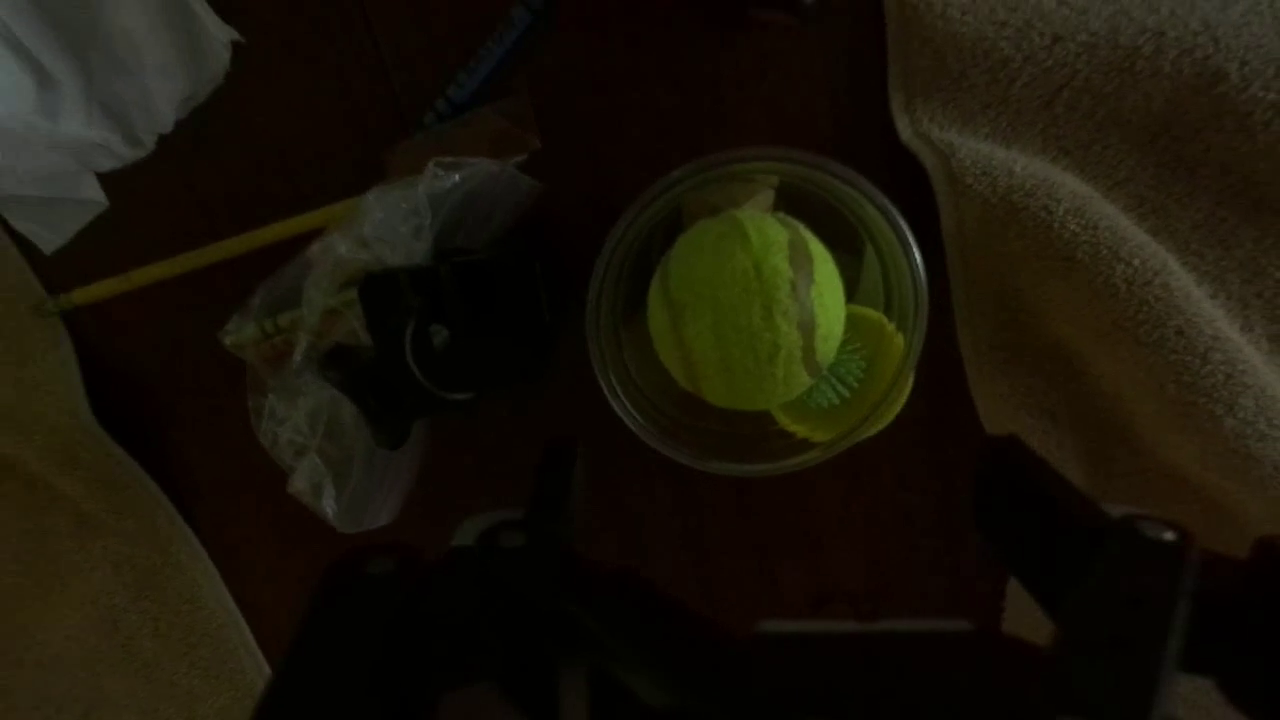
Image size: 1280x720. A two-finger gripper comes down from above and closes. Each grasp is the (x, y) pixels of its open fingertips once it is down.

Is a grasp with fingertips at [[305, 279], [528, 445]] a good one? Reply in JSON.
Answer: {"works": true}

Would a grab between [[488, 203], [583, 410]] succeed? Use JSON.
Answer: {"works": false, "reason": "misses"}

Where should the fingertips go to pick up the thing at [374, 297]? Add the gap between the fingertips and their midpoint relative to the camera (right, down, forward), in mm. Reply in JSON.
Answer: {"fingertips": [[282, 278], [441, 477]], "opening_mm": 79, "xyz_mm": [-88, 6, 231]}

